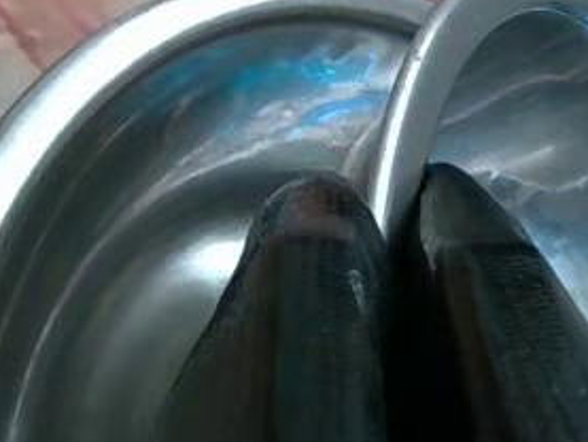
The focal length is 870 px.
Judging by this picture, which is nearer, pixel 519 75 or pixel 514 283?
pixel 514 283

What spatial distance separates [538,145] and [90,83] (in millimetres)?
78

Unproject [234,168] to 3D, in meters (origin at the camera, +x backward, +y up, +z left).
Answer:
(-0.159, 0.010, 0.011)

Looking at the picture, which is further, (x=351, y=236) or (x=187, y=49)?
(x=187, y=49)

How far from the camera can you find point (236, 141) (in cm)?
16.1

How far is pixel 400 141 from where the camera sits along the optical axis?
0.303ft

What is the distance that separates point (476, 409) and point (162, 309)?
3.55 inches

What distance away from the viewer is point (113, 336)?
14.0 centimetres

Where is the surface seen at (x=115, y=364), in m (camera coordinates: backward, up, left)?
(-0.139, -0.022, 0.028)

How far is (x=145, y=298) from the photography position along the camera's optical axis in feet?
0.477

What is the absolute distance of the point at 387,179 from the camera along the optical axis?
9.0 centimetres

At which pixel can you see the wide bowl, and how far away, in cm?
(24,281), 12.8 cm

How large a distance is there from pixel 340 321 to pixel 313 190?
0.021m

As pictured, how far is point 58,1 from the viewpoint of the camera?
0.166m

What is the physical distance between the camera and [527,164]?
0.154 m

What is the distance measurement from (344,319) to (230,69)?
10.1cm

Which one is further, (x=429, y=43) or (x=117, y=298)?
(x=117, y=298)

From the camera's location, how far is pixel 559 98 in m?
0.148
